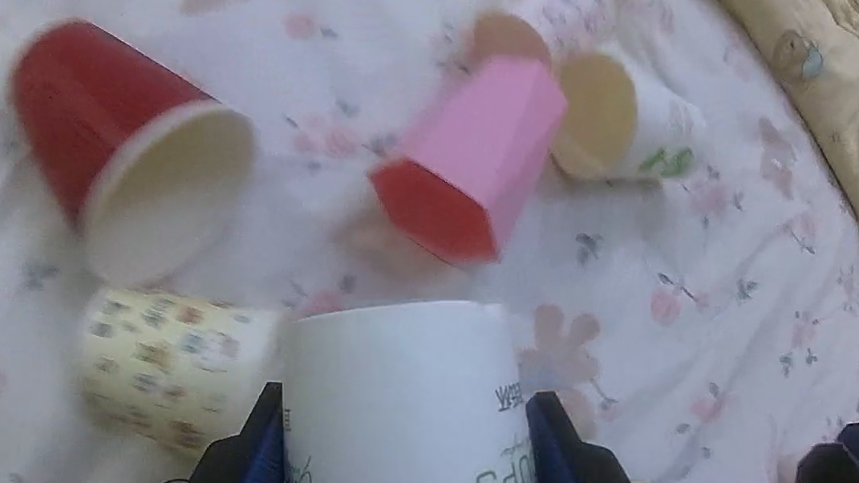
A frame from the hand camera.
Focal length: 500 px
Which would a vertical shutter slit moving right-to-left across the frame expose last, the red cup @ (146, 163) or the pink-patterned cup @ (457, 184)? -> the red cup
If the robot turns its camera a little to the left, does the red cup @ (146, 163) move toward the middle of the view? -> yes
